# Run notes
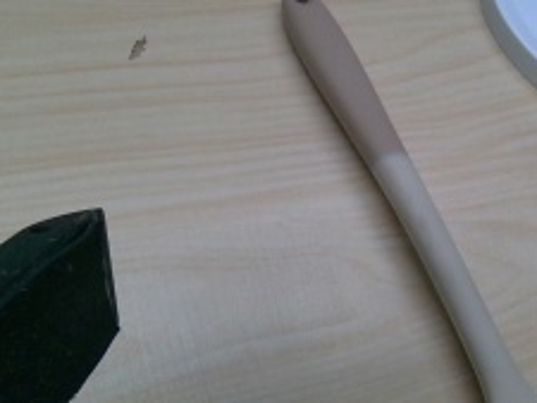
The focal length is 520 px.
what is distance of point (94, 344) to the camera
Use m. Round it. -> approx. 0.09 m
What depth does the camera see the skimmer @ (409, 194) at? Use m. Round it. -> approx. 0.19 m
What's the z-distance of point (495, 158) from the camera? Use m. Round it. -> approx. 0.22 m
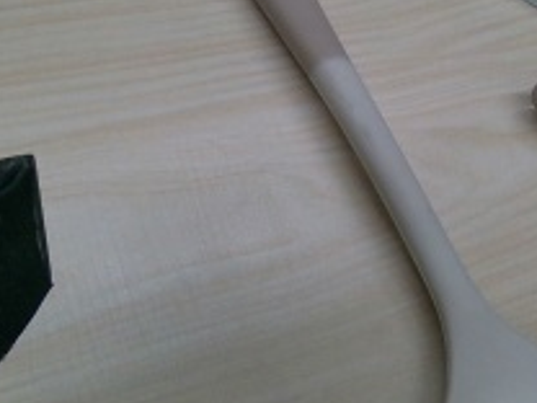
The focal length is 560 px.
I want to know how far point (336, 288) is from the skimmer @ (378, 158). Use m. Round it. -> approx. 0.04 m
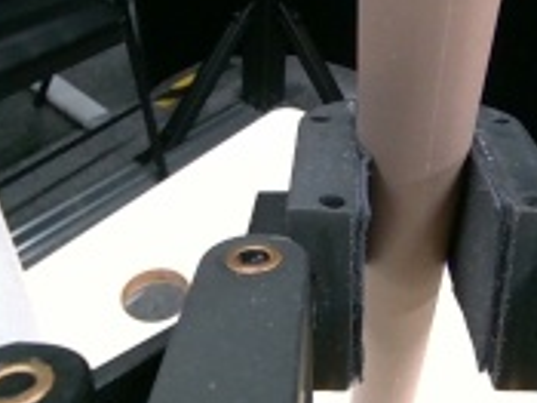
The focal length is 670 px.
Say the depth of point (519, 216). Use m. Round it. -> approx. 0.08 m
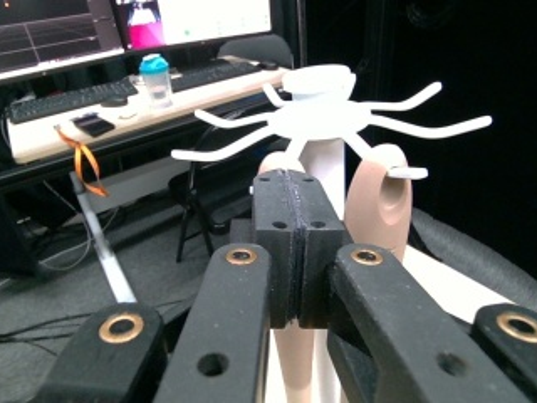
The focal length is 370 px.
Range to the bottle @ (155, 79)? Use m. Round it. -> approx. 1.15 m
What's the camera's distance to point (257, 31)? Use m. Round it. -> approx. 1.69 m
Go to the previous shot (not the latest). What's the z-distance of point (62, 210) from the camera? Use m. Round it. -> approx. 1.45 m
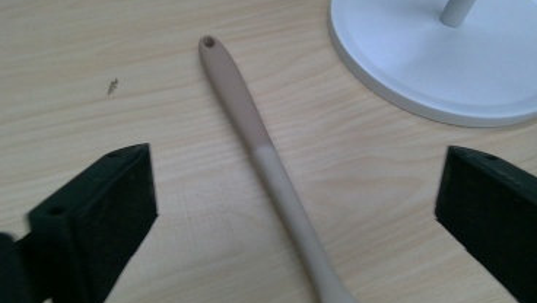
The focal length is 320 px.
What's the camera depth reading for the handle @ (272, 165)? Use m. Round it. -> approx. 0.20 m
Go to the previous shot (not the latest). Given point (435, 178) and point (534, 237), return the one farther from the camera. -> point (435, 178)
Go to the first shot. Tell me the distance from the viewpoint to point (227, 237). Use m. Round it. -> approx. 0.20 m
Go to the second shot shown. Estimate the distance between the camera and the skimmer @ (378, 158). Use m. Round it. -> approx. 0.18 m
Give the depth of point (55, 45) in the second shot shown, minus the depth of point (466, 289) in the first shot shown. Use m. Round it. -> 0.04 m
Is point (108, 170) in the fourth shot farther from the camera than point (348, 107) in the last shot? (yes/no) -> yes
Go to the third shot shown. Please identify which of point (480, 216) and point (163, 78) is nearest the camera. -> point (480, 216)
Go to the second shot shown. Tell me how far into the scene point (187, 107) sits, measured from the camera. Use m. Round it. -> approx. 0.21 m
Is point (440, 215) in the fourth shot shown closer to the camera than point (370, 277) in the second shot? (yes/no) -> no
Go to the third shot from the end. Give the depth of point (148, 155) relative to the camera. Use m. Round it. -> approx. 1.56 m
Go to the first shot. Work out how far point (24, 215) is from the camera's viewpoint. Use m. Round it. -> approx. 0.21 m
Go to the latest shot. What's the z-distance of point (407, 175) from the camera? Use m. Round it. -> approx. 0.21 m
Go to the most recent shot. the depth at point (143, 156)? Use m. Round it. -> approx. 0.09 m
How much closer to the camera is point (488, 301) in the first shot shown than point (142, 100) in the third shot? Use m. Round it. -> 1.23 m
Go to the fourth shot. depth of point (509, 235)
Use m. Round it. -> approx. 1.35 m
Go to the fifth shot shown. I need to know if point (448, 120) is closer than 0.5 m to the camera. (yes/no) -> yes
